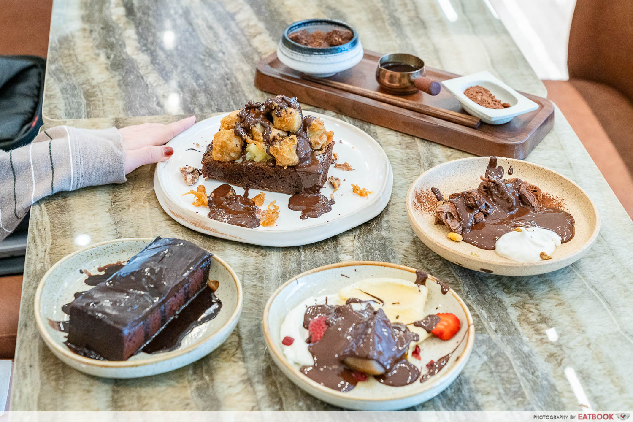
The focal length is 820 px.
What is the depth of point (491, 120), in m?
1.035
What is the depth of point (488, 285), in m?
0.860
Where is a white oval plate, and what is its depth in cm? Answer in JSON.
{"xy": [288, 219], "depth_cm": 92.6}
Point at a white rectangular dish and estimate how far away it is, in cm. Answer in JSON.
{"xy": [496, 90], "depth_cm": 110.2}
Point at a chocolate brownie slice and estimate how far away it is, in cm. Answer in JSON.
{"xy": [269, 173], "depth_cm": 96.2}
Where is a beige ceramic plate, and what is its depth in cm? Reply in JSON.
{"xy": [371, 386], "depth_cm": 72.8}
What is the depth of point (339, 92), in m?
1.137
